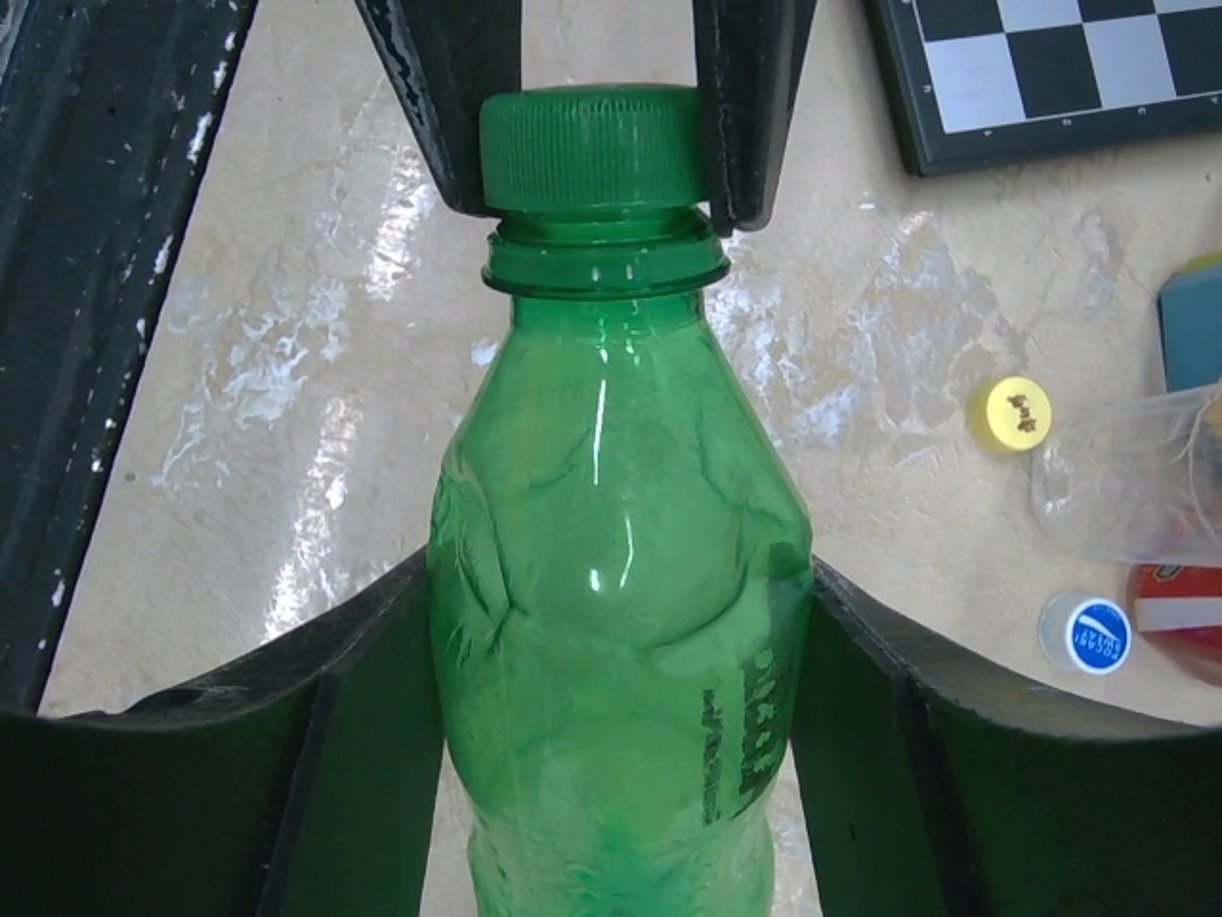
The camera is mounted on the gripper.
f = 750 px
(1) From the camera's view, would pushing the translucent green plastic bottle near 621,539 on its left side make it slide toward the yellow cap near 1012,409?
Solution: Yes
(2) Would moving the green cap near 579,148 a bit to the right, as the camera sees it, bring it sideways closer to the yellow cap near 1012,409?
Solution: Yes
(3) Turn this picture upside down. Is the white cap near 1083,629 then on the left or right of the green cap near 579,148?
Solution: Left
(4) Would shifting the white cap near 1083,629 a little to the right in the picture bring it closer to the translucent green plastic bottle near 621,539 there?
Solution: No
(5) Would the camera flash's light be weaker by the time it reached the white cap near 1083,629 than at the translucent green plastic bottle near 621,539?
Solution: Yes
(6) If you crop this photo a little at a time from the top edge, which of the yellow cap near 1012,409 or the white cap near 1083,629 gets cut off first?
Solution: The yellow cap
